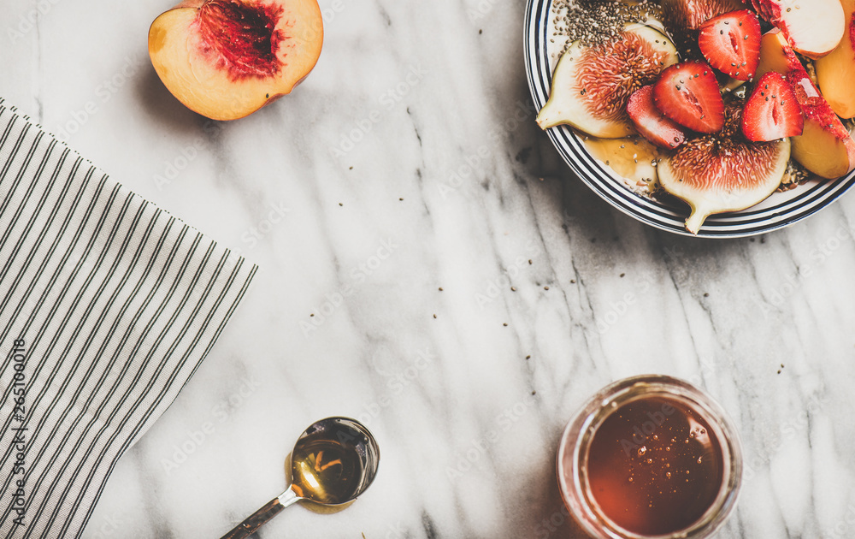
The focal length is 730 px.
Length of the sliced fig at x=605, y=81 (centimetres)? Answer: 5.3
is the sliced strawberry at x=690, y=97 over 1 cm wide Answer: yes
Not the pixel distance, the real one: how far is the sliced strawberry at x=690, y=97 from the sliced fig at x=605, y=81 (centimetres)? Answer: 2.9
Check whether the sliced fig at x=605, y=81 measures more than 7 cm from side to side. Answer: no
